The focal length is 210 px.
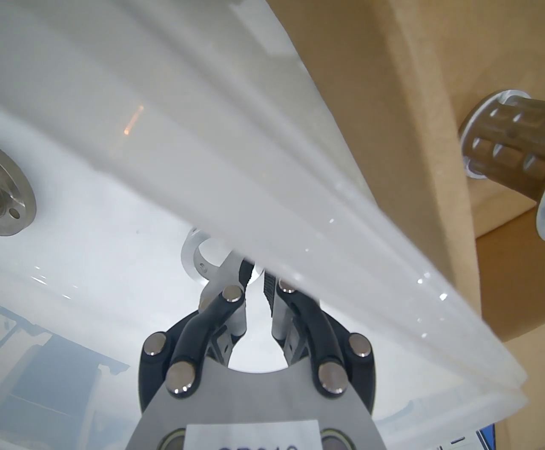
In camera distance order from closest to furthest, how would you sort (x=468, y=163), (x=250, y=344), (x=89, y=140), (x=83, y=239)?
(x=89, y=140)
(x=468, y=163)
(x=83, y=239)
(x=250, y=344)

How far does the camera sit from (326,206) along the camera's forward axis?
0.110 metres

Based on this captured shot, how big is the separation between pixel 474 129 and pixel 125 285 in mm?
257

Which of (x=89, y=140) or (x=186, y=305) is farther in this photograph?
(x=186, y=305)

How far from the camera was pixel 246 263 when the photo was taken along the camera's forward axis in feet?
0.364

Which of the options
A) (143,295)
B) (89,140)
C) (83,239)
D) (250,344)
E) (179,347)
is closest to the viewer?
(179,347)

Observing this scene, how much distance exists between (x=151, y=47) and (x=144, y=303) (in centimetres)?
18.9

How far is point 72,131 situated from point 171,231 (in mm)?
71

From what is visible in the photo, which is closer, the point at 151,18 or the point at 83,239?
the point at 151,18

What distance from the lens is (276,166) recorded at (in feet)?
0.316

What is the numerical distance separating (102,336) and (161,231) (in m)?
0.179

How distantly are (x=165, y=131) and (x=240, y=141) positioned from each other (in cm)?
3.2

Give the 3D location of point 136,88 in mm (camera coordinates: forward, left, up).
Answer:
(76, 51, 53)

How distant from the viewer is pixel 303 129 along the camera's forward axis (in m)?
0.098

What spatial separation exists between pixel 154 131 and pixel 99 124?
23 mm

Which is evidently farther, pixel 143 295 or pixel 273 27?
pixel 143 295

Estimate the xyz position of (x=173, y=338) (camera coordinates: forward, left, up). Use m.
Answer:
(0.073, 0.034, -0.041)

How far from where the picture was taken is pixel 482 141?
100mm

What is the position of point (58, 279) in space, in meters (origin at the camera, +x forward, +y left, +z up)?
(0.164, 0.176, -0.047)

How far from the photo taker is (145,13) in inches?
2.76

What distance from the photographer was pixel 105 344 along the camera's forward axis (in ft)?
0.739

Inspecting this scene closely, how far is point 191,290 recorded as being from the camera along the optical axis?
0.171 m

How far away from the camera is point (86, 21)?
6.9 cm
